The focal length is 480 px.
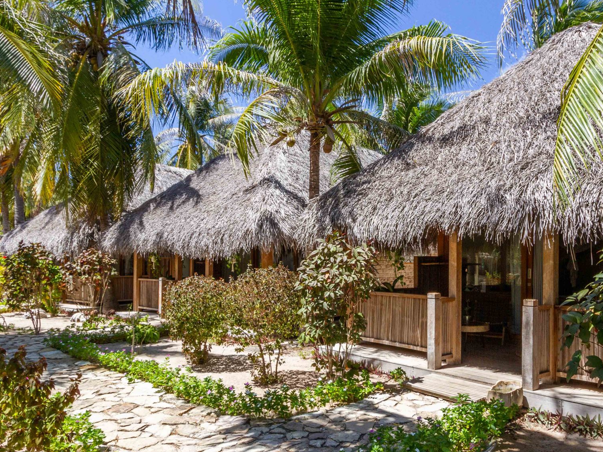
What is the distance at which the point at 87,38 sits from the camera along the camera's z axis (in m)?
13.4

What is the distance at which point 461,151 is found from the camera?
270 inches

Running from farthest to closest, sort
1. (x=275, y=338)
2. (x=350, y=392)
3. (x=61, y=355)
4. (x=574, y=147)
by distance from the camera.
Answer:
1. (x=61, y=355)
2. (x=275, y=338)
3. (x=350, y=392)
4. (x=574, y=147)

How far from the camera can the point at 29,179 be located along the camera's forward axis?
20.6 m

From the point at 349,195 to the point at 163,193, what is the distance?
8.38 meters

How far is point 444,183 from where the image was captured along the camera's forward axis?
6.46 meters

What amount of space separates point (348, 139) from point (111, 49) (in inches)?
261

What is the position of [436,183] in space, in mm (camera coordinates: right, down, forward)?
(1916, -596, 6585)

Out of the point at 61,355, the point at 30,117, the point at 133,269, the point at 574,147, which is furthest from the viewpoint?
the point at 133,269

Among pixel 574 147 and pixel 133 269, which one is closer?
pixel 574 147

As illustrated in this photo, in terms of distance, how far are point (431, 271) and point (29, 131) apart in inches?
412

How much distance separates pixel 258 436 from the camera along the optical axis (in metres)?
4.63

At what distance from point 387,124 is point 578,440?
248 inches

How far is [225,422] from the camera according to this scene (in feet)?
16.6

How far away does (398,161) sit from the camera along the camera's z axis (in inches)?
308

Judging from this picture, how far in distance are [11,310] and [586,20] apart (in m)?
16.9

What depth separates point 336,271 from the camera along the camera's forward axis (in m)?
6.16

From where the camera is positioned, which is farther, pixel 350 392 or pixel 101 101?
pixel 101 101

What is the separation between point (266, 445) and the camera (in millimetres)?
4404

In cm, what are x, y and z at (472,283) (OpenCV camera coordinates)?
(344, 114, 921)

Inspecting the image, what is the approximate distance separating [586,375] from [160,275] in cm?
1349

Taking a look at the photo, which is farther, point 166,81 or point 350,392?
point 166,81

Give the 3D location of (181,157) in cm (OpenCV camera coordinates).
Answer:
(-580, -339, 2509)
